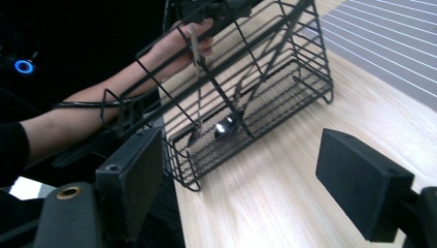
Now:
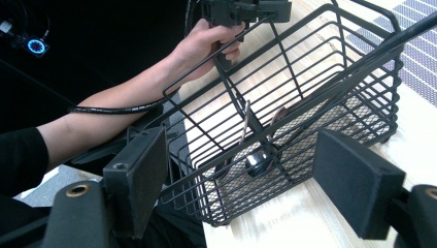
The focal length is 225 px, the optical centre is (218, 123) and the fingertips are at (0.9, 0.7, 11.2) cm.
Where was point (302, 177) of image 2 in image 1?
[262, 134]
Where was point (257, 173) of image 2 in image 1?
[224, 138]
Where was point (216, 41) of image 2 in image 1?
[189, 37]
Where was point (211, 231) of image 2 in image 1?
[183, 192]
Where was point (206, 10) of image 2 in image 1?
[181, 12]
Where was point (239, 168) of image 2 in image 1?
[209, 138]
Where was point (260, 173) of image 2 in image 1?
[227, 138]
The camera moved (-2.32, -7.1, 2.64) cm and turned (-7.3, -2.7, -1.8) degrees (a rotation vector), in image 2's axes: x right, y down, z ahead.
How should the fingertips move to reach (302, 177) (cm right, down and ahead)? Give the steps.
In image 1: (262, 134)
Lens distortion: small
With the camera's turn undone = (262, 134) rotated by (7.3, 2.7, 1.8) degrees = (273, 107)
Shift in y = 107 − 177 = -70 px
Pixels from centre = 107 − 123 = -16 px
Depth = (focal length × move down − pixels from centre × move ahead) ÷ shift = (225 × (-7.1) − (-16) × 2.64) ÷ (-70) = (-1597.5 − (-42.24)) ÷ (-70) = -1555.26 ÷ (-70) = 22.2 cm
Right of the camera = (x − centre x) × depth ÷ focal length = (302 − 218) × 22.2 ÷ 225 = 8.3 cm
Down from the camera = (y − centre y) × depth ÷ focal length = (177 − 123) × 22.2 ÷ 225 = 5.3 cm
Offset = (right, down, depth) − fingertips = (8.3, 5.3, 22.2) − (0.9, 0.7, 11.2) = (7.4, 4.6, 11.0) cm
If I closed now, would that point be between the fingertips? no
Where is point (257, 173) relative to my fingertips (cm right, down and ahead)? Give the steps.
In image 1: (224, 138)
Lens distortion: small
With the camera's turn undone = (224, 138) rotated by (7.3, 2.7, 1.8) degrees = (235, 110)
Shift in y = 110 − 173 = -63 px
Pixels from centre = 110 − 123 = -13 px
Depth = (focal length × move down − pixels from centre × move ahead) ÷ shift = (225 × (-7.1) − (-13) × 2.64) ÷ (-63) = (-1597.5 − (-34.32)) ÷ (-63) = -1563.18 ÷ (-63) = 24.8 cm
Right of the camera = (x − centre x) × depth ÷ focal length = (257 − 218) × 24.8 ÷ 225 = 4.3 cm
Down from the camera = (y − centre y) × depth ÷ focal length = (173 − 123) × 24.8 ÷ 225 = 5.5 cm
Offset = (right, down, depth) − fingertips = (4.3, 5.5, 24.8) − (0.9, 0.7, 11.2) = (3.4, 4.8, 13.6) cm
If I closed now, would that point be between the fingertips? no
